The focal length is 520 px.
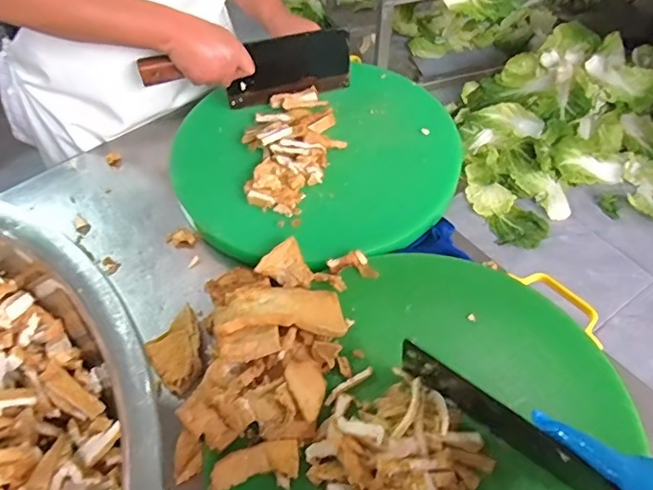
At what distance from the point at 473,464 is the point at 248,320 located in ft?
0.823

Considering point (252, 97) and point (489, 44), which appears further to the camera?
point (489, 44)

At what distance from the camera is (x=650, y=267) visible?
1658mm

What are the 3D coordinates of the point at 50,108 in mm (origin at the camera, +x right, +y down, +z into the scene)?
(-418, -206, 781)

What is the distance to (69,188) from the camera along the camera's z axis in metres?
0.765

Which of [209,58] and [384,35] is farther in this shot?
[384,35]

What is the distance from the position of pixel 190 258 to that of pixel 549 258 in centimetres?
133.7

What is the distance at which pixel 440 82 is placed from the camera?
2.035 m

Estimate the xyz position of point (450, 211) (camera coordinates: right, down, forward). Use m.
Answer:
(0.434, -0.117, 1.800)

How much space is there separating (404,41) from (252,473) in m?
2.353

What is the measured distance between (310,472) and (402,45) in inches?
91.75

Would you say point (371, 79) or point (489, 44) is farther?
point (489, 44)

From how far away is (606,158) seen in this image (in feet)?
6.088

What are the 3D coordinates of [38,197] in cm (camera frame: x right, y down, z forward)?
(-42.4, -6.9, 75.9)

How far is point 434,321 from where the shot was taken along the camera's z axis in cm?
57.1

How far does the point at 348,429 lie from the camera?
46.9 centimetres

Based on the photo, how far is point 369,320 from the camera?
0.579m

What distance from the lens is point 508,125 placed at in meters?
1.891

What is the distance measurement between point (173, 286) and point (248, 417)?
0.225 meters

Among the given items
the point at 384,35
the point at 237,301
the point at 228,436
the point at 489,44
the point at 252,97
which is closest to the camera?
the point at 228,436

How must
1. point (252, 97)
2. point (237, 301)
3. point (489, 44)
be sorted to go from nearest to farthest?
point (237, 301)
point (252, 97)
point (489, 44)

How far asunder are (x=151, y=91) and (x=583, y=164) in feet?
5.282

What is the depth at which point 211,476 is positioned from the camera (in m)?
0.470
